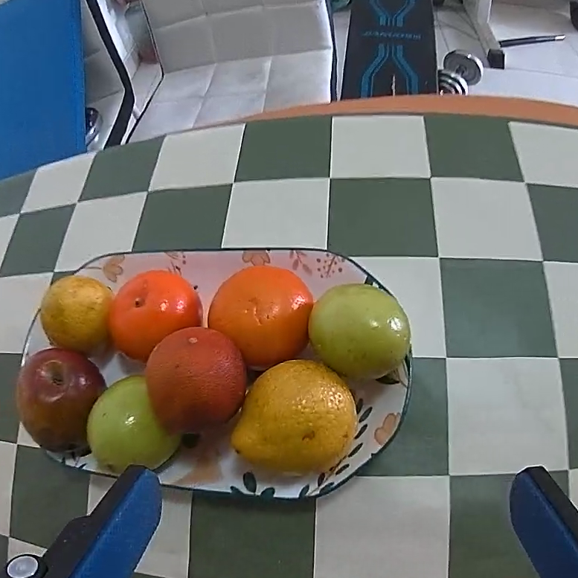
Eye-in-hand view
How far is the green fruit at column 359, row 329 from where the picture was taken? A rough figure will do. Roughly 0.23 m.
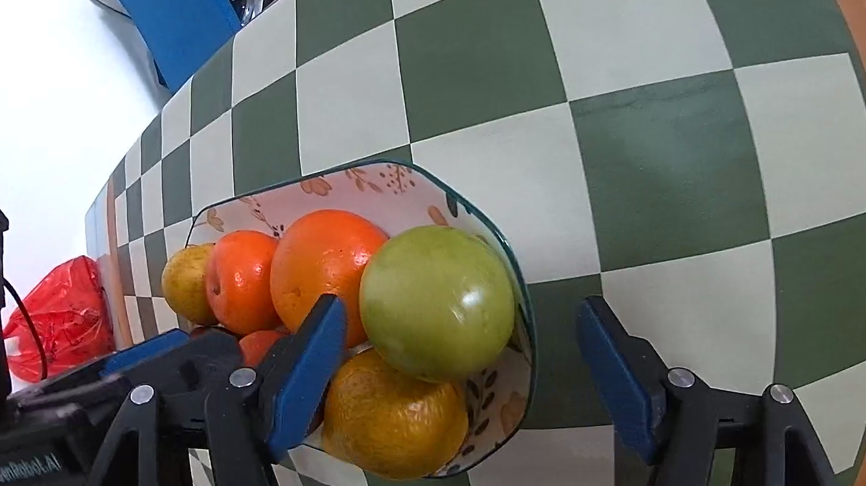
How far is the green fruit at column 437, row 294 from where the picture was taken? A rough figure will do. Roughly 0.11 m.
